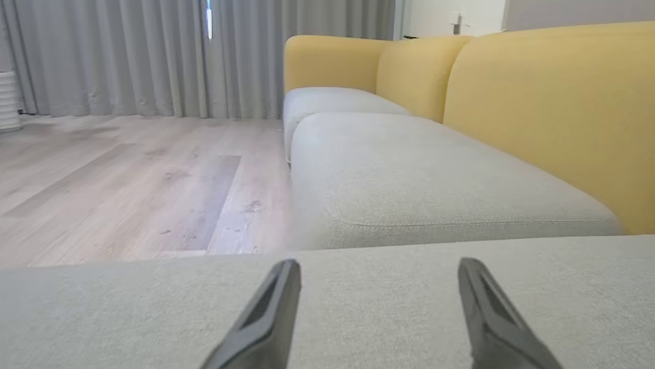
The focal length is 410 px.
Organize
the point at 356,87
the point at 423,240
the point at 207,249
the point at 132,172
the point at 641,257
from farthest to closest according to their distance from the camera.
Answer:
the point at 356,87 > the point at 132,172 > the point at 207,249 > the point at 423,240 > the point at 641,257

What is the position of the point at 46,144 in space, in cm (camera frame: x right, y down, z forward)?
(-158.0, -21.8, 248.3)

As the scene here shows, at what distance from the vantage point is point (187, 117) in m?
3.535

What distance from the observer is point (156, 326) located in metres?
0.283

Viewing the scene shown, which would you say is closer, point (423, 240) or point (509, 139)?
point (423, 240)

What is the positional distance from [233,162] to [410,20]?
1783 mm

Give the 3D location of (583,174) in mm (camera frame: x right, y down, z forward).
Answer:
(545, -26, 807)

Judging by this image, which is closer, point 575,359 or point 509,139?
point 575,359

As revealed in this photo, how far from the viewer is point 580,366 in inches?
8.97

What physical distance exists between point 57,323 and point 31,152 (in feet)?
8.068

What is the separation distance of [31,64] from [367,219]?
12.213 feet

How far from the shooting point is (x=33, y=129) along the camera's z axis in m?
2.929

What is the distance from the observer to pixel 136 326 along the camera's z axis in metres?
0.284

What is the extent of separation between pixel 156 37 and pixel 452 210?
3.378 metres

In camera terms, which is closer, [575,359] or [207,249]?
[575,359]

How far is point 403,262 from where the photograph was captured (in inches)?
15.08

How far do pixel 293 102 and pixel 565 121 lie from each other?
149.1 centimetres

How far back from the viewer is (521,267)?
0.362 metres

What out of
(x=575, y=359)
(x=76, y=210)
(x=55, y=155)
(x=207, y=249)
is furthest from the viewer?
(x=55, y=155)

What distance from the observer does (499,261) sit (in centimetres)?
37.8

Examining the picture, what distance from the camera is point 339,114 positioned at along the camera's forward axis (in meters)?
1.432

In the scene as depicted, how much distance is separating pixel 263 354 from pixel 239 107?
12.030 feet

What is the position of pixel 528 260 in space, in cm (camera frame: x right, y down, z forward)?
(20.2, 7.5, 38.0)
